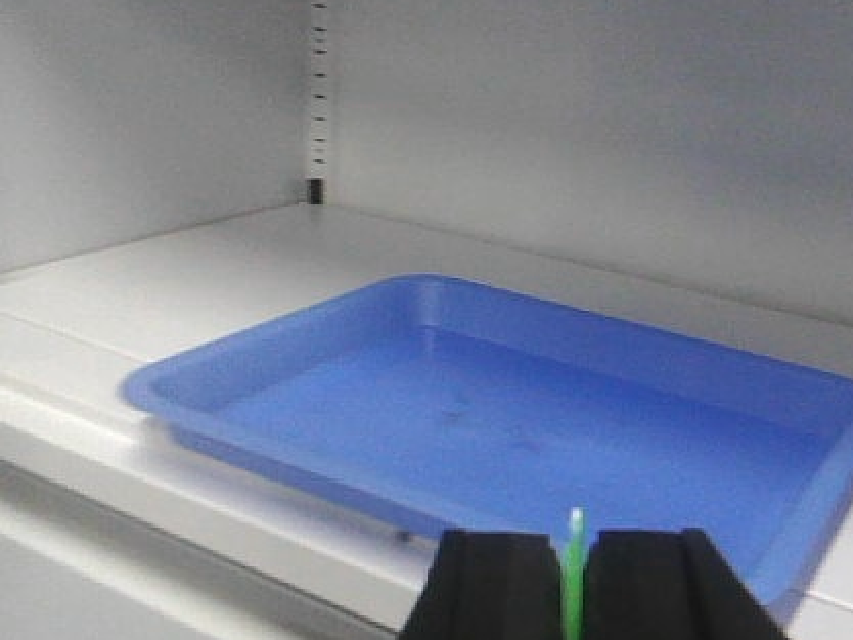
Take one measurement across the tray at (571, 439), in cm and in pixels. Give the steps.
Real size ≈ 33.1 cm
Edges: (201, 346), (843, 508)
Size in the image = √((843 − 201)² + (508 − 346)²) = 662 px
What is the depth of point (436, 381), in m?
0.587
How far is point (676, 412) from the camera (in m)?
0.573
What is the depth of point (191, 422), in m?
0.453
